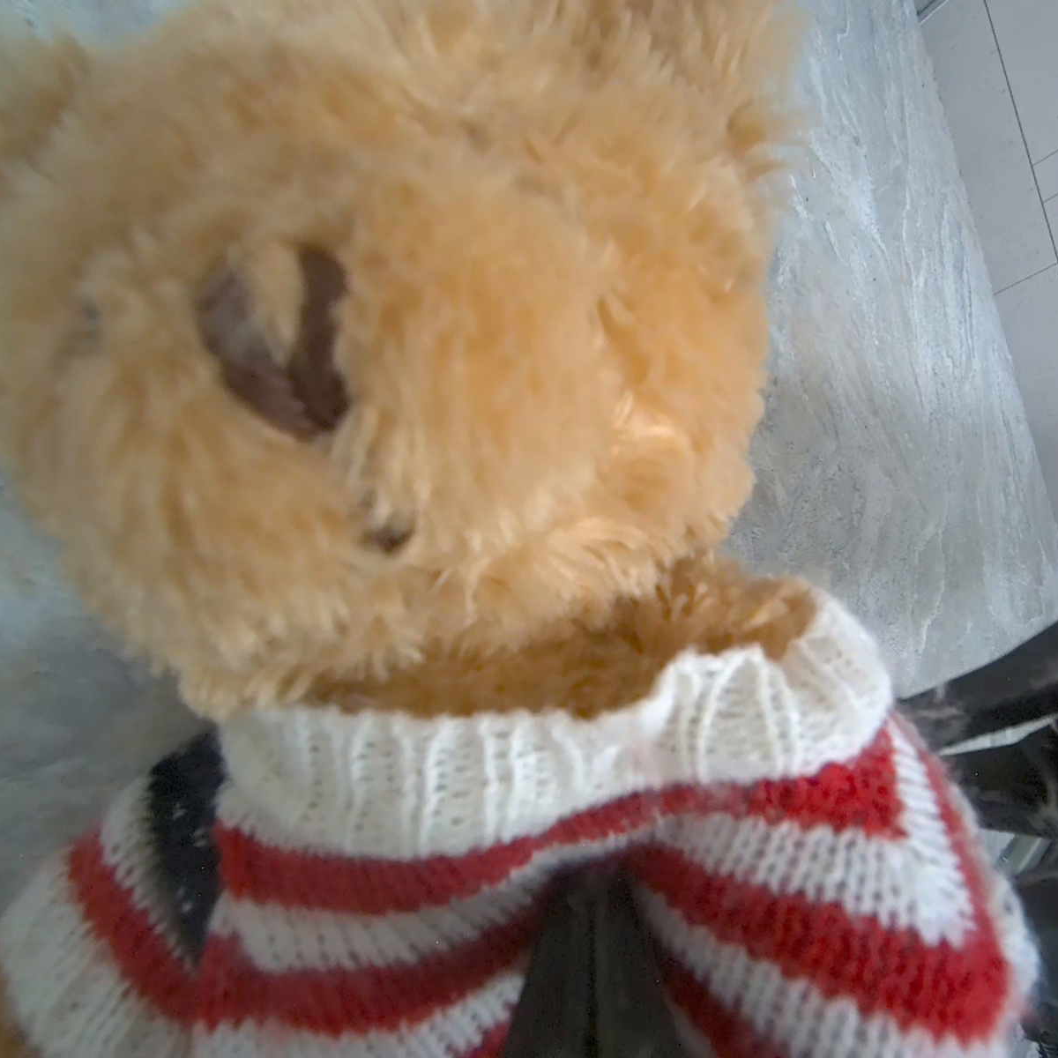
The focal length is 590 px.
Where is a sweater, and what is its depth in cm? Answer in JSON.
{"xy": [738, 795], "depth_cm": 7.1}
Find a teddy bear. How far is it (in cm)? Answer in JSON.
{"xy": [368, 251], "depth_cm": 5.9}
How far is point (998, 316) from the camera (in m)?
0.580
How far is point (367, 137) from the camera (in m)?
0.066
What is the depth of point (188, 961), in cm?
8.3
